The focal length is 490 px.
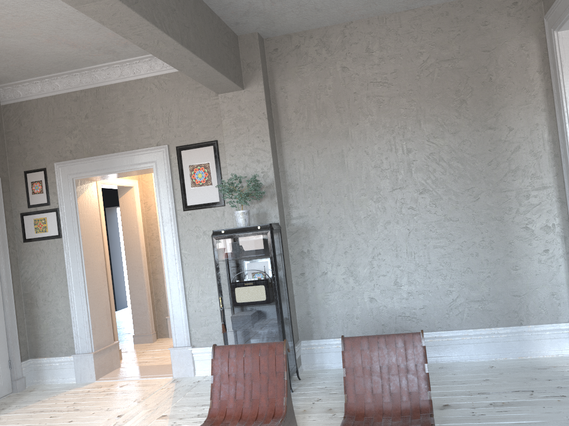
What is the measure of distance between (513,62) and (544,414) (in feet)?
9.64

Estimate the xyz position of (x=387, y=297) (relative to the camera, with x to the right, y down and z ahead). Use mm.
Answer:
(771, 804, 4670)

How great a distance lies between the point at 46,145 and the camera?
5.41 m

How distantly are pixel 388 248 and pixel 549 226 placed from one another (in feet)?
4.69

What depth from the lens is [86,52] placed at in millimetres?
4710

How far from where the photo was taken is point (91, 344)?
5.33 m

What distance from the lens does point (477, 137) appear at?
449 centimetres

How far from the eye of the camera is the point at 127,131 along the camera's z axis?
5.21m

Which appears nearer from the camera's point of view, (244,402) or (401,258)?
(244,402)

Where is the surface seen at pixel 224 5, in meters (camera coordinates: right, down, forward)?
(-0.67, -1.72, 4.06)

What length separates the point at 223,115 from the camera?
4776 millimetres

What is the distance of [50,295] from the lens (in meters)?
5.42

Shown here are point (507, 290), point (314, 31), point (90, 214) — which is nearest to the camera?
point (507, 290)

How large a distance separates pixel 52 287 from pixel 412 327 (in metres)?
3.87

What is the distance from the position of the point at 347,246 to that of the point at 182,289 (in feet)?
5.80

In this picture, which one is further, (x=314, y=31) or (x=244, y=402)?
(x=314, y=31)

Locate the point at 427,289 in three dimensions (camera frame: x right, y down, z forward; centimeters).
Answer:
(114, 71, 459)

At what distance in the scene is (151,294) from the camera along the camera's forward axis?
709 centimetres

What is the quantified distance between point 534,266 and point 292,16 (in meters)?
3.13

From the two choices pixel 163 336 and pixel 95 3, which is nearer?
pixel 95 3

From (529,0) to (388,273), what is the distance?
2764mm

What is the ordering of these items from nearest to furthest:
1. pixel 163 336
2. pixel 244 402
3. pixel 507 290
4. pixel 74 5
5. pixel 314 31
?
pixel 74 5 < pixel 244 402 < pixel 507 290 < pixel 314 31 < pixel 163 336

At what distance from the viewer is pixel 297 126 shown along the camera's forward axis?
483 centimetres
